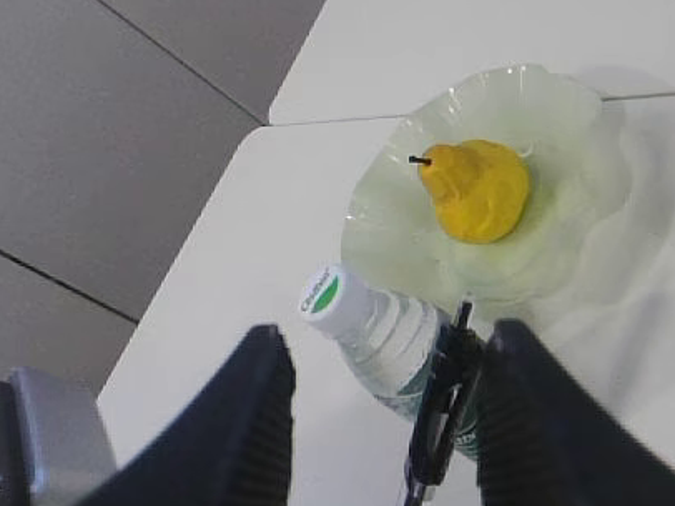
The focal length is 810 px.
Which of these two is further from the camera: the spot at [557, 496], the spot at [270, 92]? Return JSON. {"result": "spot at [270, 92]"}
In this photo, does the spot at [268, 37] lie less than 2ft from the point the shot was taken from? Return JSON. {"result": false}
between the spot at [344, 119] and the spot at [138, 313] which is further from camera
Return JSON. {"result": "spot at [138, 313]"}
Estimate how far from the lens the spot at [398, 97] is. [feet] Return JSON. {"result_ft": 2.6}
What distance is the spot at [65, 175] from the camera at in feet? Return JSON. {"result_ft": 4.3}
